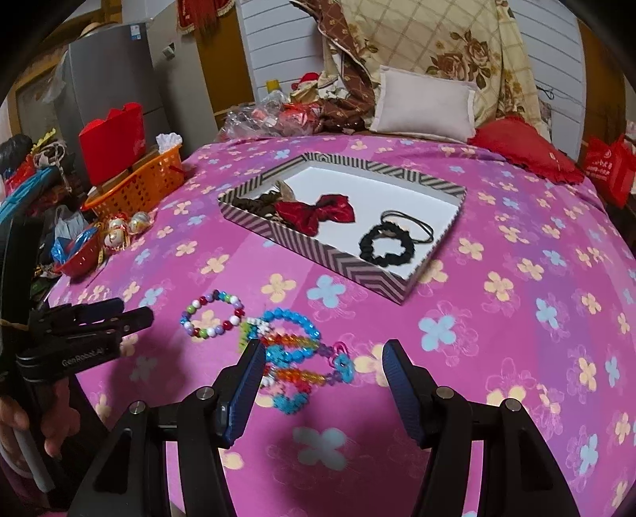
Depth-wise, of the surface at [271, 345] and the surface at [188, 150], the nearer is the surface at [271, 345].
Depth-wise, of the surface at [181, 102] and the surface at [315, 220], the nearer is the surface at [315, 220].
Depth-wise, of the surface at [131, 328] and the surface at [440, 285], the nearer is the surface at [131, 328].
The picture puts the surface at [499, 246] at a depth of 26 centimetres.
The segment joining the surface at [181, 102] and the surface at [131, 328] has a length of 184 centimetres.
